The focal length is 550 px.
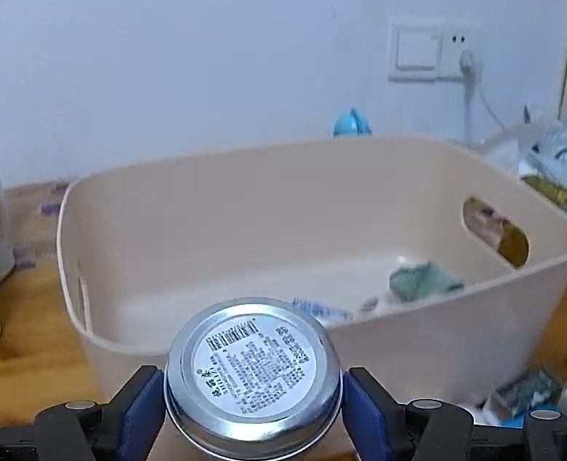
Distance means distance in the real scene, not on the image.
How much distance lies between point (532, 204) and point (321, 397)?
270 mm

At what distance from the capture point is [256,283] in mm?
433

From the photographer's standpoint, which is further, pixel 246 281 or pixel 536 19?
pixel 536 19

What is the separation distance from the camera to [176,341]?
0.471ft

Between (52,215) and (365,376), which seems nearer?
(365,376)

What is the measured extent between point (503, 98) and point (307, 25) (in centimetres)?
37.9

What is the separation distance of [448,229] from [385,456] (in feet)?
1.16

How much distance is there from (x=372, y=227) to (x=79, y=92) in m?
0.37

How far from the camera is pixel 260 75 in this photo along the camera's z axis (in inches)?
26.26

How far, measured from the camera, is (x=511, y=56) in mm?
803

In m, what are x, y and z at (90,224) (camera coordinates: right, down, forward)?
(-0.131, -0.005, 0.352)

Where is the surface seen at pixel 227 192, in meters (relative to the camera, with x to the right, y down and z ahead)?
(-0.041, -0.028, 0.397)

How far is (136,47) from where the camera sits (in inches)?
23.32

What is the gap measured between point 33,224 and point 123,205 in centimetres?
21.9

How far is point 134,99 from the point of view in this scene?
0.62 m

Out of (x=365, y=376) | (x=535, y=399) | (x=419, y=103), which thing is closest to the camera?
(x=365, y=376)

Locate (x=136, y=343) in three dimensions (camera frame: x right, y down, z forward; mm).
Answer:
(-105, 81, 375)

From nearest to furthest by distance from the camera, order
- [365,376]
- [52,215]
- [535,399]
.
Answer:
[365,376] < [535,399] < [52,215]

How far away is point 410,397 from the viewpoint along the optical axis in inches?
10.80

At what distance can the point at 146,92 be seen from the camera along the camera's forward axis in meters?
0.62

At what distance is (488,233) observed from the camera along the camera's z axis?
0.43 m

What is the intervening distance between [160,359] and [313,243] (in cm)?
25.6

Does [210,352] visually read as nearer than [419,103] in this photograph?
Yes
